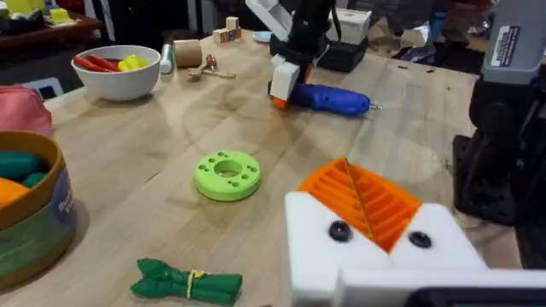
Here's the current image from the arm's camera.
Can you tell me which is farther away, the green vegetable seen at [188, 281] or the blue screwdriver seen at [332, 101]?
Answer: the blue screwdriver
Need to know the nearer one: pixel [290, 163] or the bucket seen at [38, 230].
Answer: the bucket seen at [38, 230]
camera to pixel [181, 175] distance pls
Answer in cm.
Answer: 43.0 cm
